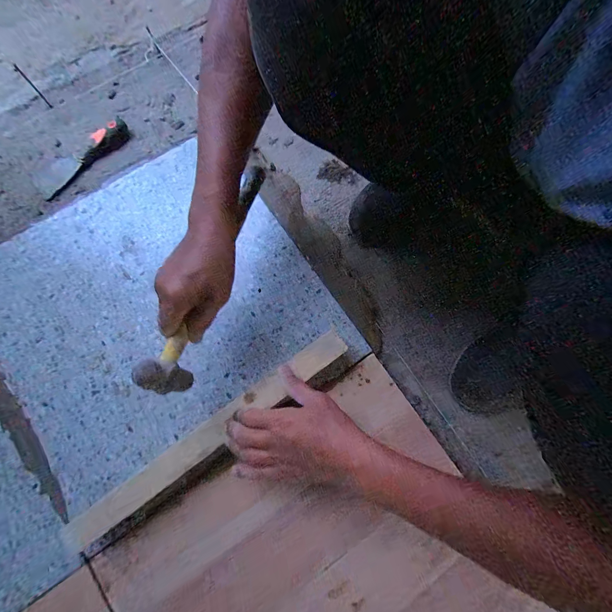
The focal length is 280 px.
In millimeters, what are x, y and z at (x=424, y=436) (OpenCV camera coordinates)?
(173, 190, 416)

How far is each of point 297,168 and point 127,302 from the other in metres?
0.394

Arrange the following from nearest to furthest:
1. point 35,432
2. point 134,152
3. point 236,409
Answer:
point 236,409
point 35,432
point 134,152

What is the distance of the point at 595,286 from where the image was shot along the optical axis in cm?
39.7

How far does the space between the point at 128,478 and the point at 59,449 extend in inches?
4.65

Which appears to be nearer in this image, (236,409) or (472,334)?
(236,409)

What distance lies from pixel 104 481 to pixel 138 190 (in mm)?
467

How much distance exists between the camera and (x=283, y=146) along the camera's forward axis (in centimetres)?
56.5

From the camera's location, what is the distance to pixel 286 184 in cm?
54.6

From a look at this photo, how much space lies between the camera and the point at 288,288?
0.474 metres

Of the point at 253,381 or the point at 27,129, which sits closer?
the point at 253,381

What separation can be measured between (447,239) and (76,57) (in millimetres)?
902

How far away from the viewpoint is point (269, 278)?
477 mm

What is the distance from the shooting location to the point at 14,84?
61.7 centimetres

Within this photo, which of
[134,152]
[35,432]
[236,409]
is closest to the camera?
[236,409]

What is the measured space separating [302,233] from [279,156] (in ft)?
0.553

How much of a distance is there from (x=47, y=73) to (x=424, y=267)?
3.029 feet

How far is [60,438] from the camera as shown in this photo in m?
0.427

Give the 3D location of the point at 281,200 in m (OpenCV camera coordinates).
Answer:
(-0.046, -0.199, 0.535)

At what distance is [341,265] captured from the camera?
20.68 inches

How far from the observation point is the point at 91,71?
603 mm

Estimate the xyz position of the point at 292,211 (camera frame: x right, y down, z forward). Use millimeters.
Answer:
(-26, -179, 536)

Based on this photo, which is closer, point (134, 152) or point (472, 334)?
point (472, 334)
